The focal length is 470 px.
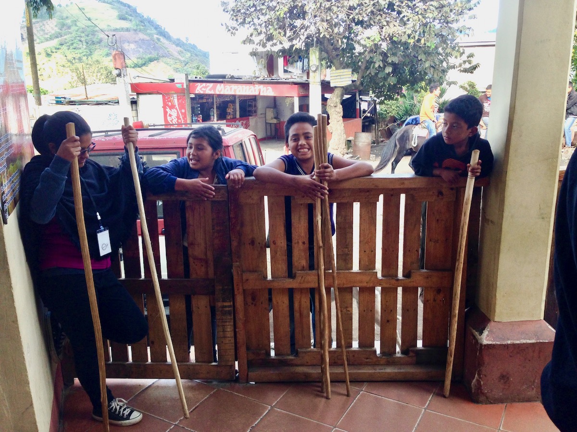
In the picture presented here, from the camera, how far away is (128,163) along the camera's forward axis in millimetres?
2701

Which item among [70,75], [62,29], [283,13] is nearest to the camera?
[283,13]

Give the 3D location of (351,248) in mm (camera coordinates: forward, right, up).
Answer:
(2980, 400, -207)

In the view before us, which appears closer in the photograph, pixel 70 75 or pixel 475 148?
pixel 475 148

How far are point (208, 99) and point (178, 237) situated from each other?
19317 mm

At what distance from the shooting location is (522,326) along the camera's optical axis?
9.05ft

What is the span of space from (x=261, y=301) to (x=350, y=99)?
67.6ft

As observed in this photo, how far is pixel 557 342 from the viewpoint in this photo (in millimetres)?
1194

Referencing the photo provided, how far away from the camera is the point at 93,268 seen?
2564 mm

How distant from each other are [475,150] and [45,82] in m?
48.2

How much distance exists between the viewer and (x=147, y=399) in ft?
9.58

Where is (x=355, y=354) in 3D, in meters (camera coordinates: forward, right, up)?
(3.06, 0.44, -0.91)

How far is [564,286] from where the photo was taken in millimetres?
1051

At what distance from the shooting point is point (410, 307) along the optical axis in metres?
3.04

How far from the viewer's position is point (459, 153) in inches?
110

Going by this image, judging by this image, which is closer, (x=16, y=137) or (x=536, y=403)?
(x=16, y=137)

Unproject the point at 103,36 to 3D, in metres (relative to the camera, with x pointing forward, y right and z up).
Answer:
(66.56, -26.41, 25.65)

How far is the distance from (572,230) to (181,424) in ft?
7.86

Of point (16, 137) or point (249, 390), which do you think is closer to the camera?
point (16, 137)

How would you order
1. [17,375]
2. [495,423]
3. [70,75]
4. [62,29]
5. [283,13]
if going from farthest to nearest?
[62,29] → [70,75] → [283,13] → [495,423] → [17,375]

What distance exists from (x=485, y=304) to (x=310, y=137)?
149cm

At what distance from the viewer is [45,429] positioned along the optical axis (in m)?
2.25

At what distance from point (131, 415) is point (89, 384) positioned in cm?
31
